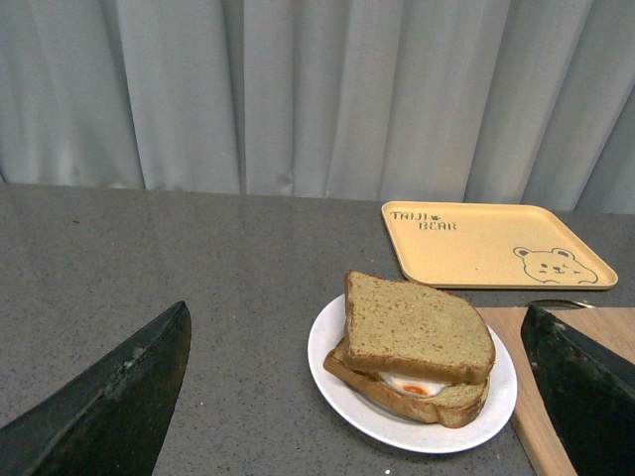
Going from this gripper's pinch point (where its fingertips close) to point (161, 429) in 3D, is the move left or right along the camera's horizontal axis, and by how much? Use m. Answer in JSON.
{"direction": "left", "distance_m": 0.044}

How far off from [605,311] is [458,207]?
0.29 m

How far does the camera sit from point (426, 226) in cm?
67.2

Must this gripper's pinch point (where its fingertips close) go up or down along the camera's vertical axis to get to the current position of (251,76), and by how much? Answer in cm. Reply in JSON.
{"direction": "up", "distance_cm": 27.6}

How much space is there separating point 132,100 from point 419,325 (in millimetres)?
571

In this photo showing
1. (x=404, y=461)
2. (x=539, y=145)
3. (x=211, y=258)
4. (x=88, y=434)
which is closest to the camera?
(x=88, y=434)

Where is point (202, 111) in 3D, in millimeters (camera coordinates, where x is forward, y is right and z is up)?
(648, -187, 217)

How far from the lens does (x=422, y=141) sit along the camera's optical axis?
0.67 metres

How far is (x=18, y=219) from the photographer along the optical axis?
2.042 ft

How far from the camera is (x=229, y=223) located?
2.114ft

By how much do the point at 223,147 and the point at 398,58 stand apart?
31.9cm

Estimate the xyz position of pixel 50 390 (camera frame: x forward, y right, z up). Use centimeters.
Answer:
(36.6, -24.9, -13.7)

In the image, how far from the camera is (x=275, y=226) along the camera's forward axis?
64.7 cm

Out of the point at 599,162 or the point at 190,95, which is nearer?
the point at 190,95

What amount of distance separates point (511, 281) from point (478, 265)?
50 millimetres

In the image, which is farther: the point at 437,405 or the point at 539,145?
the point at 539,145

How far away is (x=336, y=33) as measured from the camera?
58.4cm

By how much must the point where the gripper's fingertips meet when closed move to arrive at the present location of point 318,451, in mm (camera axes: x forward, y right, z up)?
(230, -9, -157)

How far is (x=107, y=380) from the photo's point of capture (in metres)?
0.07

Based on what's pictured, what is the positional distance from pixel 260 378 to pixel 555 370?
34.1 centimetres

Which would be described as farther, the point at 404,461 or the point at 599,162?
the point at 599,162

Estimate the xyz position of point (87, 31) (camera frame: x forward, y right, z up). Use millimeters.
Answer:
(584, -341, 317)

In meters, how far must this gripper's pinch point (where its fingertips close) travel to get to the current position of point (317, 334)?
0.31

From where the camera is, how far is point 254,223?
0.65 metres

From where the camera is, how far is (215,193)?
2.412ft

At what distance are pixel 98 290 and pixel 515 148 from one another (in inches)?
26.56

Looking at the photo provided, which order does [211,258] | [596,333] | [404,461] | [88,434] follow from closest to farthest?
1. [88,434]
2. [404,461]
3. [596,333]
4. [211,258]
